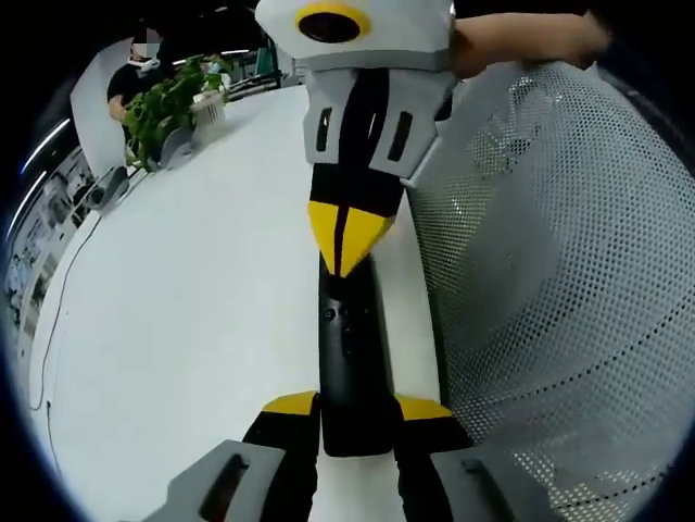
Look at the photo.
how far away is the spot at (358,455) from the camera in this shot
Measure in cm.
~10.0 centimetres.
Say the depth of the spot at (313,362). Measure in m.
~0.137 metres.
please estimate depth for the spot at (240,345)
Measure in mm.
~142 millimetres.
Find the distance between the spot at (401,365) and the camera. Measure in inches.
~5.3 inches.
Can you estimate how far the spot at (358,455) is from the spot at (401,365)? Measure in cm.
~6.1 centimetres.
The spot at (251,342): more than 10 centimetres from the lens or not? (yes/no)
Yes.
